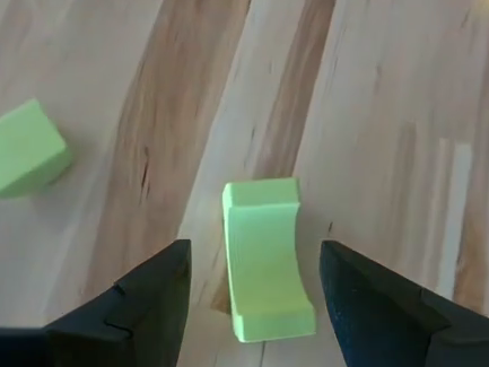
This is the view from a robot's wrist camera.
How much jaw opening does the light green arched block require? Answer in millimetres. Answer: Approx. 27 mm.
how long the light green arched block in real life
Answer in millimetres. Answer: Approx. 62 mm.
Straight-line distance, the green cube at (15,149) to the light green arched block at (262,260)? Answer in millimetres. Answer: Approx. 113 mm.
